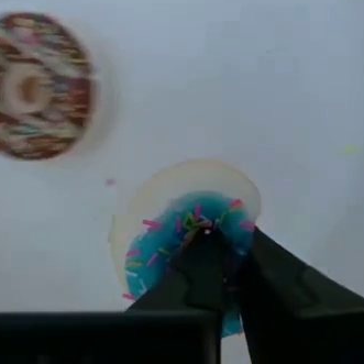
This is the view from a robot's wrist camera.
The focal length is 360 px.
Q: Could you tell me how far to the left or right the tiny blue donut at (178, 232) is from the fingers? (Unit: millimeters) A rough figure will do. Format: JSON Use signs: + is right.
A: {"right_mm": -13}
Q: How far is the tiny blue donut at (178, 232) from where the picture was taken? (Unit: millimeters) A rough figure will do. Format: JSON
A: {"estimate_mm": 100}
